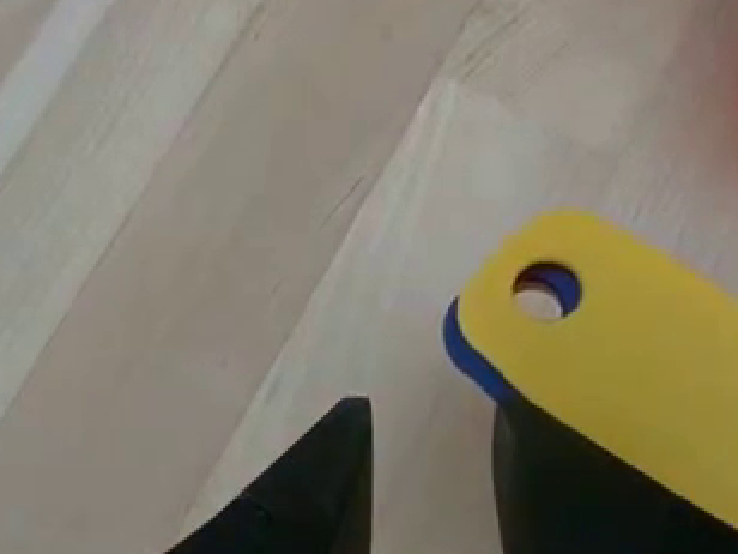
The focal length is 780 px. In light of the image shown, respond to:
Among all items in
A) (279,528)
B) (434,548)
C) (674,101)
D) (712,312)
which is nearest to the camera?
(279,528)

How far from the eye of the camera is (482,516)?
0.533 ft

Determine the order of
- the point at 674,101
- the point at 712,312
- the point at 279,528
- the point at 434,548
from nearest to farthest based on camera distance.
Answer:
the point at 279,528 → the point at 712,312 → the point at 434,548 → the point at 674,101

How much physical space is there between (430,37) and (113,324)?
3.98 inches

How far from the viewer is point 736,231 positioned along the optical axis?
6.90 inches

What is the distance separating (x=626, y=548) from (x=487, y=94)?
137 mm

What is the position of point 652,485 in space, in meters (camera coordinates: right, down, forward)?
(0.028, 0.021, 0.077)

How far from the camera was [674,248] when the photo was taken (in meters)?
0.175

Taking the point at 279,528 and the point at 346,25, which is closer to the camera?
the point at 279,528

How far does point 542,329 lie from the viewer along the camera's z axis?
0.384 ft

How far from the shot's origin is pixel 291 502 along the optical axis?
72mm

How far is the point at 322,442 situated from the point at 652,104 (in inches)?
5.24

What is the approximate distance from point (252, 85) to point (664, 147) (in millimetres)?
98

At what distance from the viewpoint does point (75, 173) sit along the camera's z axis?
184 millimetres

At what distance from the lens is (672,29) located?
18.7 centimetres

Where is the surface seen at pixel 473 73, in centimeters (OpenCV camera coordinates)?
(2.5, -4.9, 18.7)

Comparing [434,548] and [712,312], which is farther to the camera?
[434,548]

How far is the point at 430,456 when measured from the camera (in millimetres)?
166

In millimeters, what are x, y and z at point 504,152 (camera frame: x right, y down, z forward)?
(31, -29, 182)

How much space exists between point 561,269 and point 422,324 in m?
0.055

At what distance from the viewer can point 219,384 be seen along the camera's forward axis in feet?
0.562

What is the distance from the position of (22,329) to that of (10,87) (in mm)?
61
